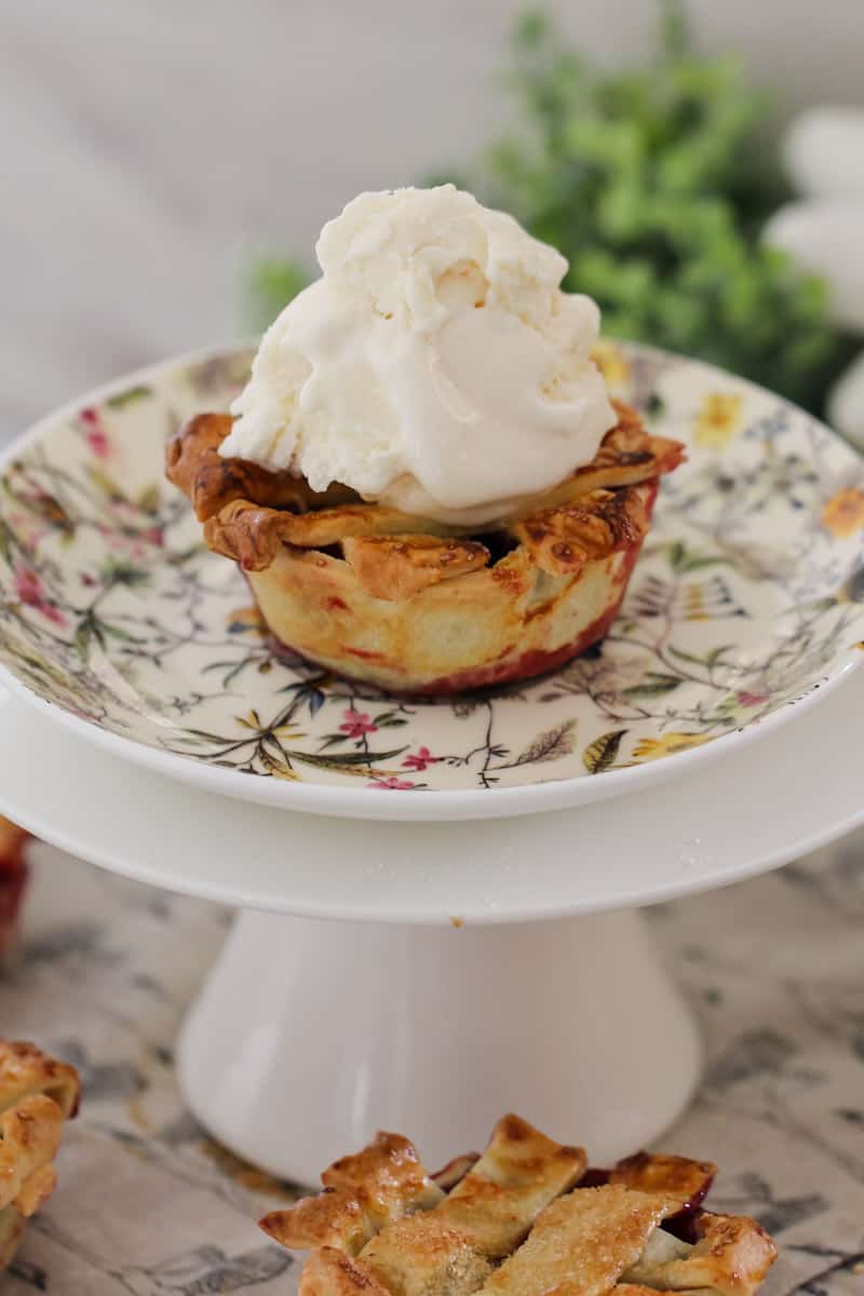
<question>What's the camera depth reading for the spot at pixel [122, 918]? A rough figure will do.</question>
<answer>~55cm.</answer>
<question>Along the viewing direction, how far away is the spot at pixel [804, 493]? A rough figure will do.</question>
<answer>~50cm.</answer>
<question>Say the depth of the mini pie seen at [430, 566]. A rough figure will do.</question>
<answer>~42cm.</answer>
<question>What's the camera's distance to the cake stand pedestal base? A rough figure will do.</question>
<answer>~48cm.</answer>
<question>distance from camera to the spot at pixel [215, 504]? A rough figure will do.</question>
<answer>~44cm.</answer>
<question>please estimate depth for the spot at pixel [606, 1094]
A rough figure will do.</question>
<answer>~48cm.</answer>
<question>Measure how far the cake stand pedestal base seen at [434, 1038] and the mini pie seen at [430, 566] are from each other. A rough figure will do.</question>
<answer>~11cm.</answer>
